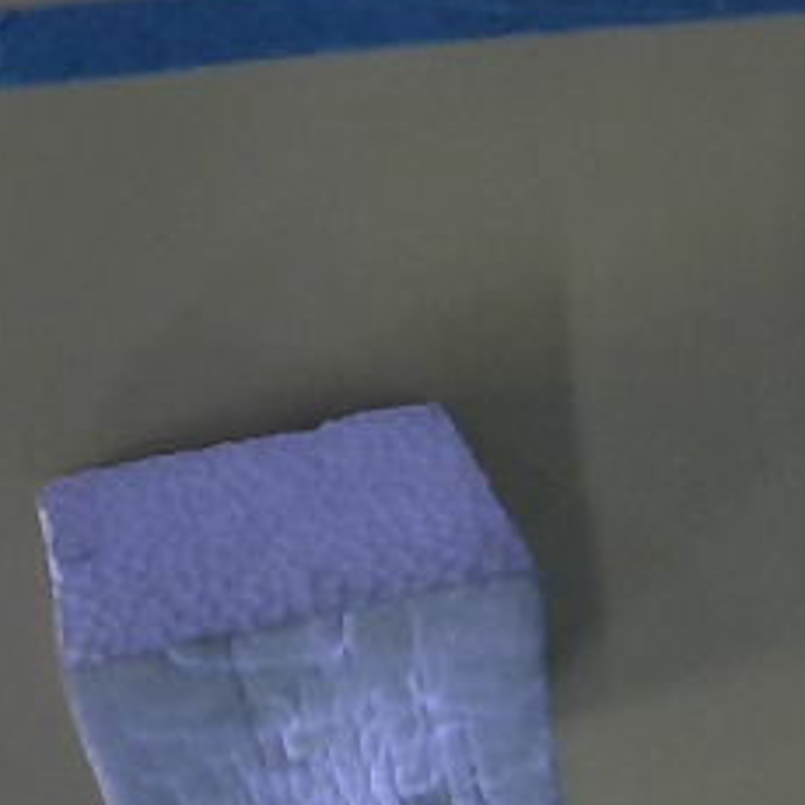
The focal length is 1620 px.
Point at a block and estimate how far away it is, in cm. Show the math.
Location: (299, 617)
Endpoints: (102, 785), (543, 685)
Size in the image = √((543 − 102)² + (785 − 685)²) = 452 px
True size ≈ 5.4 cm
Distance = focal length × true size / size in the image = 1620 × 5.4 / 452 = 19.4 cm
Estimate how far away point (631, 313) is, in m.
0.24
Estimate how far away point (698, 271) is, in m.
0.23
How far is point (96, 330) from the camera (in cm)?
22.8
